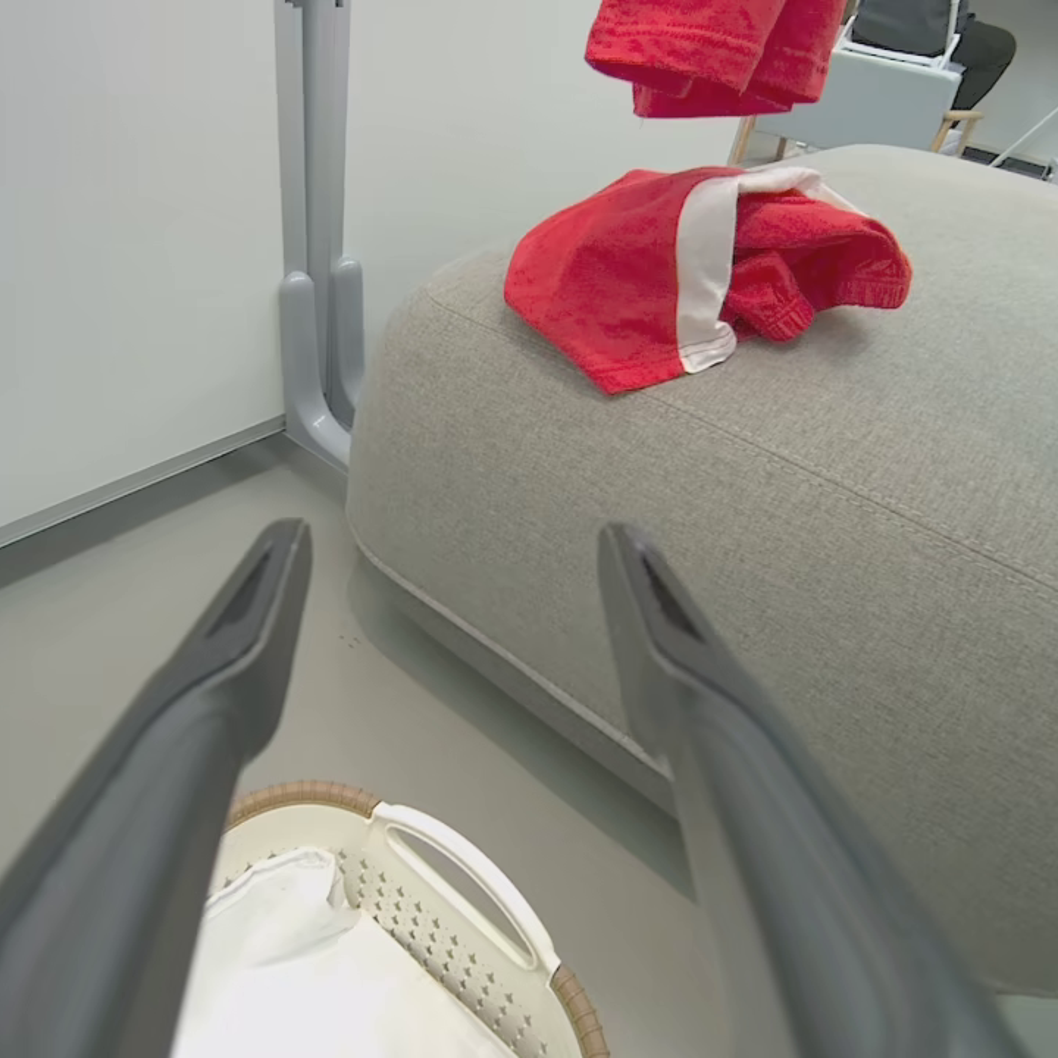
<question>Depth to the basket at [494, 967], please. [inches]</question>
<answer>Around 14.9 inches.</answer>
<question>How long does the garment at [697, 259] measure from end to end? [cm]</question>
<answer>I make the garment at [697, 259] about 18.3 centimeters.</answer>
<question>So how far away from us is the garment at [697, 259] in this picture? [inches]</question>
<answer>14.7 inches.</answer>
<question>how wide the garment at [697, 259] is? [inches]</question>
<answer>It measures about 4.0 inches.</answer>
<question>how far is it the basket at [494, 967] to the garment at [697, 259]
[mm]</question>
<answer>I'd say 393 millimeters.</answer>
